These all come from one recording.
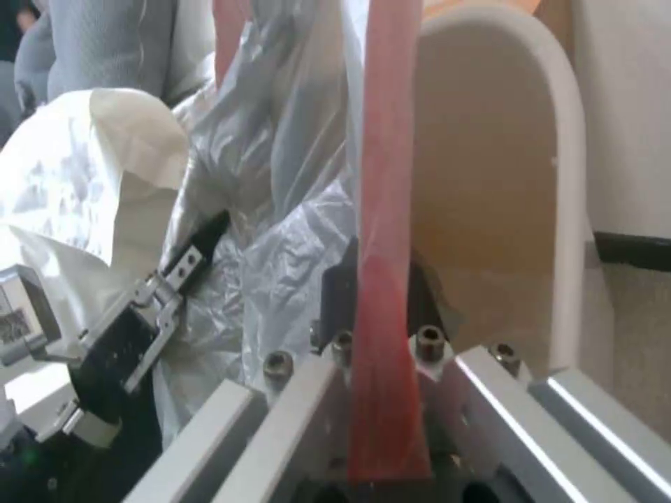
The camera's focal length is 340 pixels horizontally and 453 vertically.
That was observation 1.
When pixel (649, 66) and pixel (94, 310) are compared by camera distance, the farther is pixel (649, 66).
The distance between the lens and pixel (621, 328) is 59.5 centimetres.
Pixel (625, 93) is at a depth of 53.0 centimetres.
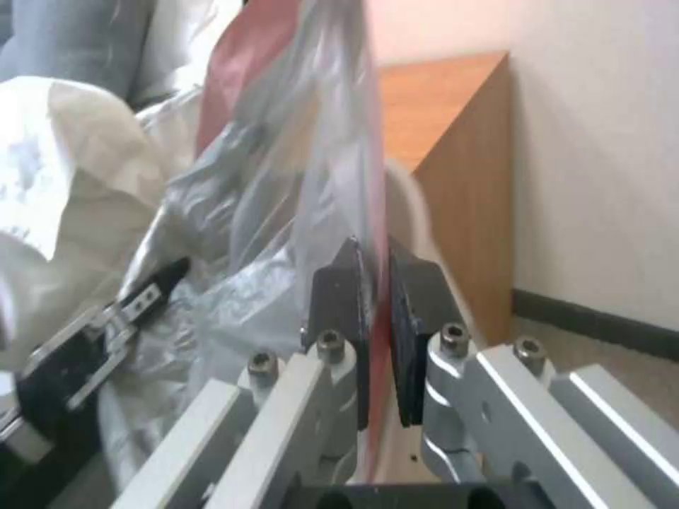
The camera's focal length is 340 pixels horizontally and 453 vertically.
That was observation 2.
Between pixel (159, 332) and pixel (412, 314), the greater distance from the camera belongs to pixel (159, 332).
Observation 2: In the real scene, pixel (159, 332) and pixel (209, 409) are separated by 18.8 centimetres, point to point.
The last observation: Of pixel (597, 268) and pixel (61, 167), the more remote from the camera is pixel (597, 268).
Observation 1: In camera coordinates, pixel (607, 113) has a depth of 55.8 centimetres.
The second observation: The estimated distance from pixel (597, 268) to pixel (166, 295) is 72.2 centimetres.
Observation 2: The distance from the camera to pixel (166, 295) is 24.7 centimetres.
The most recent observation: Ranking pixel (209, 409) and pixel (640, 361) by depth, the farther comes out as pixel (640, 361).
